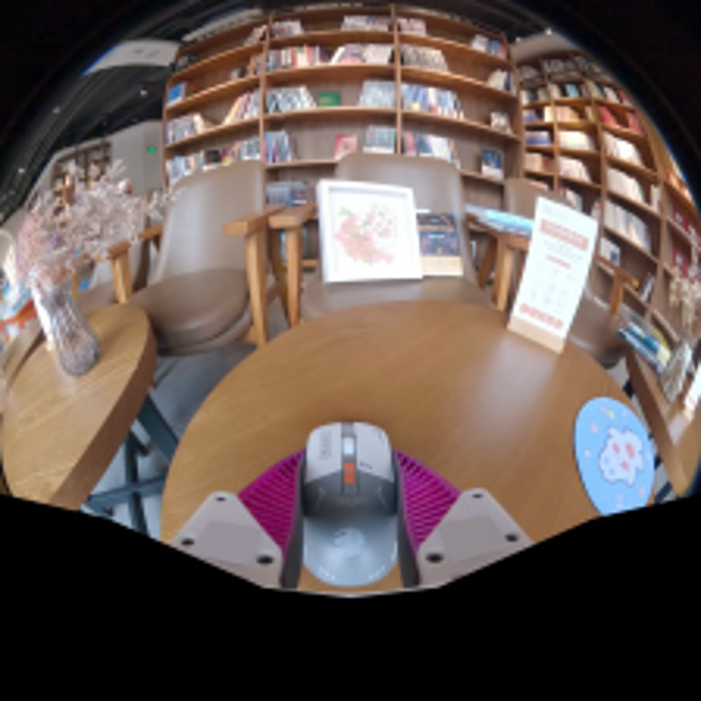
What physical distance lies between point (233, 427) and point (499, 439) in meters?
0.256

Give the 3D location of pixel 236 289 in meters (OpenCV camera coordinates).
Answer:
(-0.324, -0.170, 0.718)

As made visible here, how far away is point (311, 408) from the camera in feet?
0.859

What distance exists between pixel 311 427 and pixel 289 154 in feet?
5.898

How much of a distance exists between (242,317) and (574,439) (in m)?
0.759

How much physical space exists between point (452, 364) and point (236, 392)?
0.826ft

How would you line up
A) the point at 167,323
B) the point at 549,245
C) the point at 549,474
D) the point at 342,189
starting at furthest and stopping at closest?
the point at 342,189 > the point at 167,323 > the point at 549,245 > the point at 549,474

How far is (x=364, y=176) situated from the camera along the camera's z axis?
80.0cm

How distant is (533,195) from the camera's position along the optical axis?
0.771 meters

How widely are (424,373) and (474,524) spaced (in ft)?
0.767

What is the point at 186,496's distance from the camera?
17.2 centimetres

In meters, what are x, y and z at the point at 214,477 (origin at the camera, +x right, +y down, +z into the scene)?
(-0.115, 0.108, 0.192)

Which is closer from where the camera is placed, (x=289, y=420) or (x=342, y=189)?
(x=289, y=420)

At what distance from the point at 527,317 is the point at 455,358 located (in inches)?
6.58

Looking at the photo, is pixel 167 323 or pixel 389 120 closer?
pixel 167 323

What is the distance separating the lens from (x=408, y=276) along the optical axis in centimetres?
75.2

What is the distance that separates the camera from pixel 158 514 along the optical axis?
52.7cm

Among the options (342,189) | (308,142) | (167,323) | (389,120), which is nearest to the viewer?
(167,323)

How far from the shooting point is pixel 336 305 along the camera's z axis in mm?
621

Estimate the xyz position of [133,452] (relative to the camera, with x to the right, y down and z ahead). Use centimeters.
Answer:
(-68.6, 32.4, 60.0)

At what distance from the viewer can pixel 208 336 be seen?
0.611 metres

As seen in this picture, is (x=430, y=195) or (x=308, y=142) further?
(x=308, y=142)

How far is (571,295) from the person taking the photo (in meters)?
0.299
